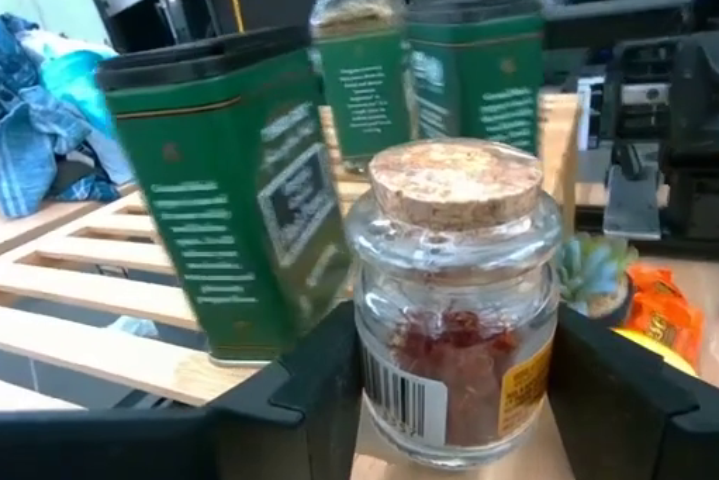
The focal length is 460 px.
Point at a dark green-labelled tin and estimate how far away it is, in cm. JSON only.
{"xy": [224, 204], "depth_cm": 9.5}
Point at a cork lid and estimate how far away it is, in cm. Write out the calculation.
Location: (456, 185)
Edges: (372, 185), (541, 185)
Span in the image = 541 - 372 = 169 px
Physical span ≈ 2.9 cm
Distance = focal length * physical span / span in the image = 460 * 2.9 / 169 = 7.9 cm
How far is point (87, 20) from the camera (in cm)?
340.5
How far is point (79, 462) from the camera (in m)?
0.036
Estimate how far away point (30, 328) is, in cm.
15.5
